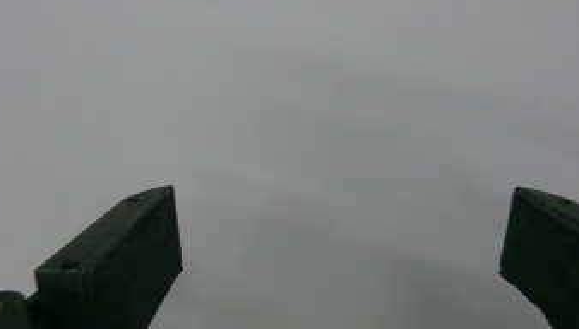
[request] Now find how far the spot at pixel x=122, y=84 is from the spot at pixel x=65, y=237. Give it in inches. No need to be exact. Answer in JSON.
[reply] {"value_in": 3}
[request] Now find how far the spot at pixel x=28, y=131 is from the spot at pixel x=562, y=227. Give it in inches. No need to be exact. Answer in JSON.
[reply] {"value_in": 7}
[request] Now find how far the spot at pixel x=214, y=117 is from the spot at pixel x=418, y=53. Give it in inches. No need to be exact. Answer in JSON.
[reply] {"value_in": 4}
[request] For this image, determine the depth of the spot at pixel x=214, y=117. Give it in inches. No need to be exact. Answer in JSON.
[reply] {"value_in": 6}
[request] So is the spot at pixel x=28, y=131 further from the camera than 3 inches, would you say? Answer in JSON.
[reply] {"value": true}
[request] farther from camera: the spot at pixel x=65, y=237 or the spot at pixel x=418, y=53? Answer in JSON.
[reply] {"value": "spot at pixel x=418, y=53"}
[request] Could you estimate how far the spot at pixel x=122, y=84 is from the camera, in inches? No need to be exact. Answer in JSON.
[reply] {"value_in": 6}
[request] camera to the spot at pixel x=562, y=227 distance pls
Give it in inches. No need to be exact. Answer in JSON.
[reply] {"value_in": 3}
